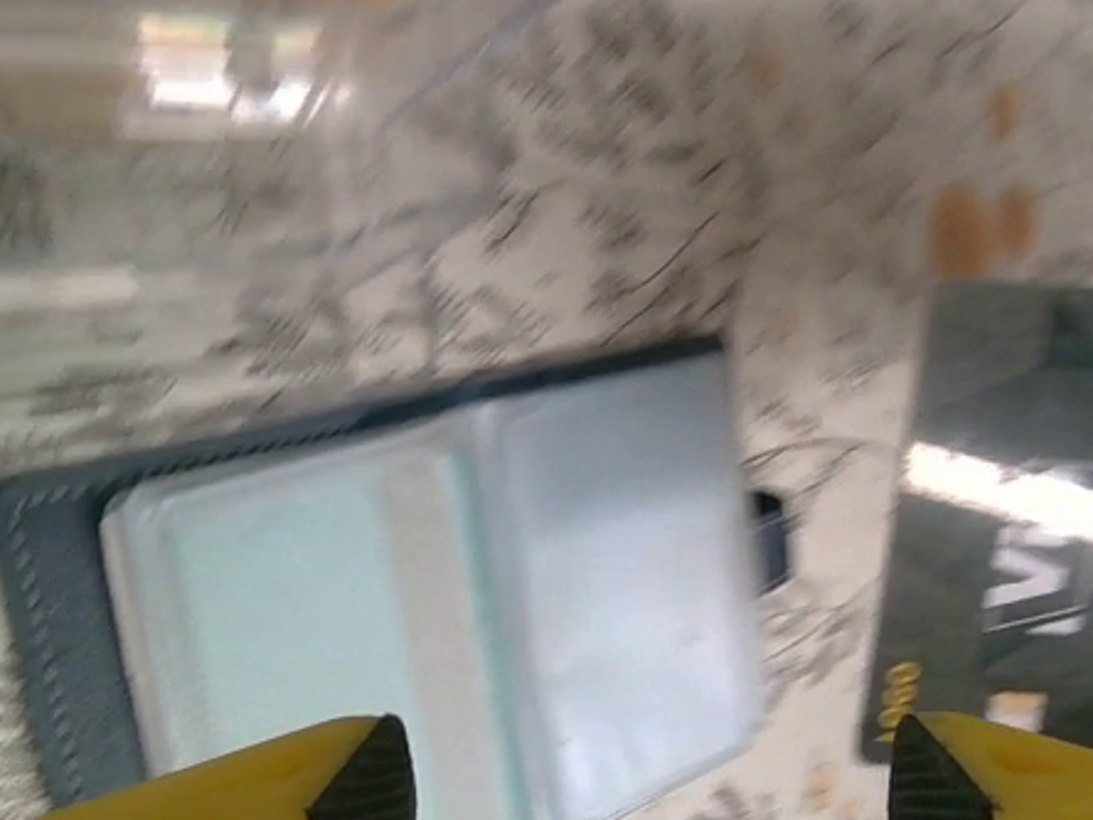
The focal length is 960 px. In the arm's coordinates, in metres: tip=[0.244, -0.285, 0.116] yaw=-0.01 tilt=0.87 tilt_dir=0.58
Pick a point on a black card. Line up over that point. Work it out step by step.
Black card: at (1069, 493)
Spot straight below the gripper: (273, 616)
Offset right in the picture ≈ 0.087 m
Offset up in the picture ≈ 0.019 m
Picture right, in the arm's axes = (cos(yaw), sin(yaw)) = (cos(-0.01), sin(-0.01)) = (1.000, -0.010)
Picture up, in the arm's axes = (-sin(yaw), cos(yaw)) = (0.010, 1.000)
Move = offset right · picture right + offset up · picture up = 0.087 · (1.000, -0.010) + 0.019 · (0.010, 1.000) = (0.087, 0.018) m
Target = tip + move = (0.244, -0.285) + (0.087, 0.018) = (0.331, -0.267) m
Distance to move = √(0.087² + 0.018²) = 0.089 m
Lined up to begin with (within 0.02 m)? 0.089 ≥ 0.02, so no
